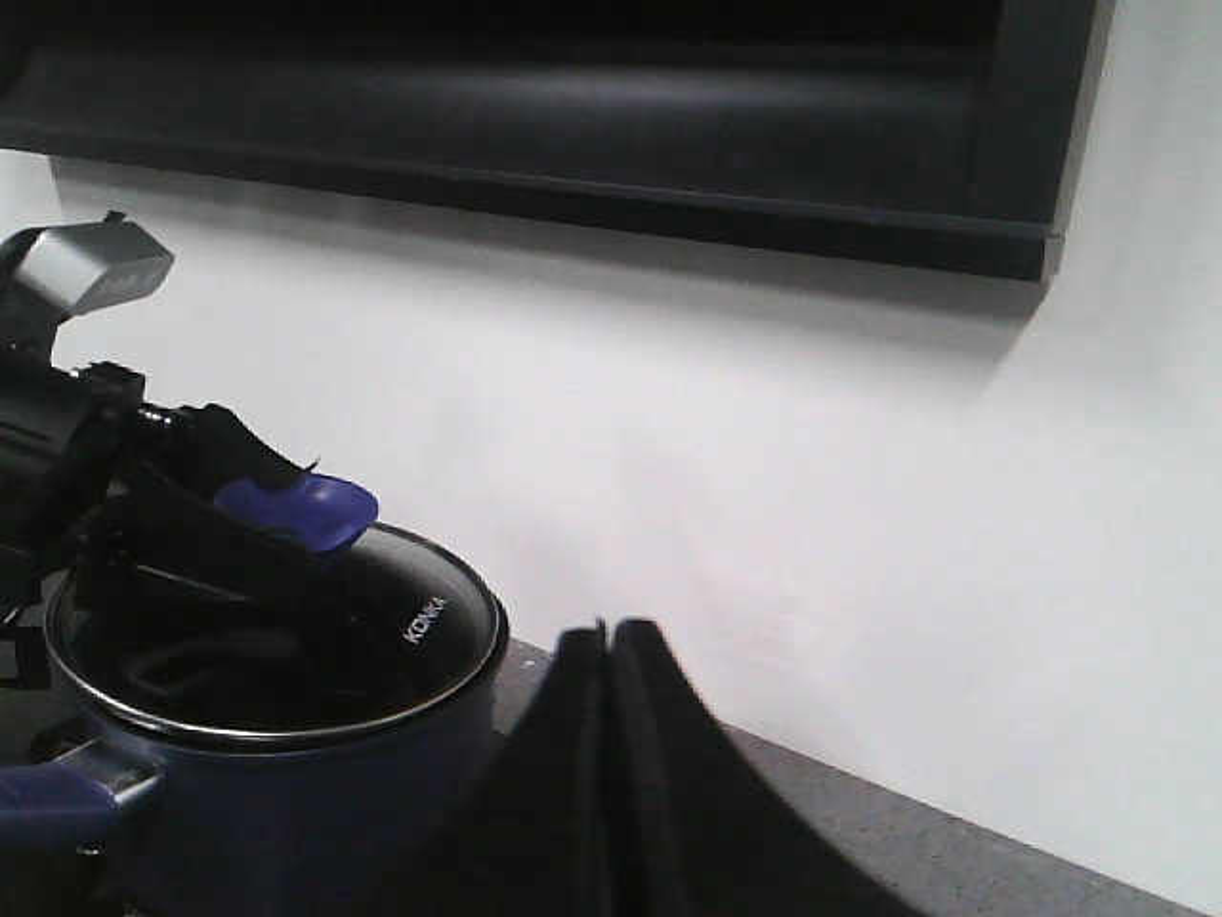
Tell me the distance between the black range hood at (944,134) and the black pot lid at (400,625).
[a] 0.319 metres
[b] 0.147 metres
[a]
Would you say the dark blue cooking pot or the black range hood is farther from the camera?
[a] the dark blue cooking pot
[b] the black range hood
[b]
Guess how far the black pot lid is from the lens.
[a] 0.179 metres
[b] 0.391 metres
[b]
